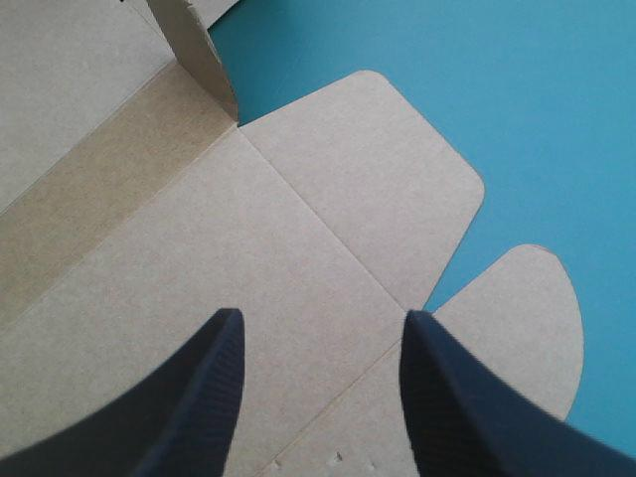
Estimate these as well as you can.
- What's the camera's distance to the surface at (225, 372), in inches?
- 3.9 inches
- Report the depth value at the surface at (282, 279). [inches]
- 13.2 inches
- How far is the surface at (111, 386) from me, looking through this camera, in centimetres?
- 33.1 centimetres
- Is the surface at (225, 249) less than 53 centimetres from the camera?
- Yes
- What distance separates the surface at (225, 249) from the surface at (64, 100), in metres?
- 0.193 metres
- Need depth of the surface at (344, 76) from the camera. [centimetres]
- 36.9 centimetres
